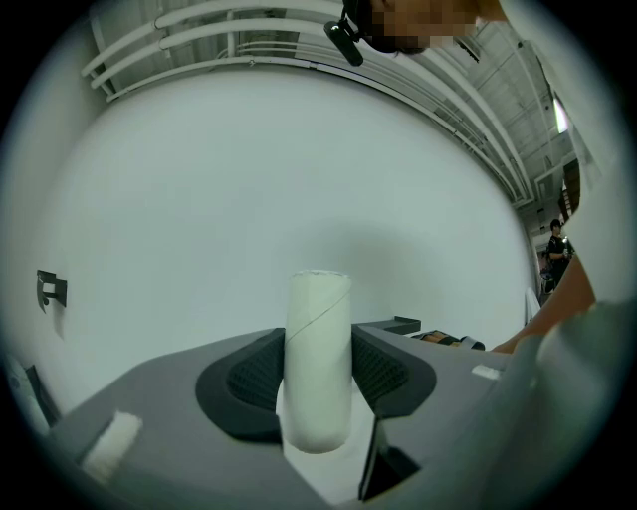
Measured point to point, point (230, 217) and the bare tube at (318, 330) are 339 millimetres apart.
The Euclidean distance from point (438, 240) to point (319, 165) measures 499 millimetres.
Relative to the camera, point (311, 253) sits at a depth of 344 millimetres.
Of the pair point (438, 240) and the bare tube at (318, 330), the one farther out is point (438, 240).
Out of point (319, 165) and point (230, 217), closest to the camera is point (230, 217).
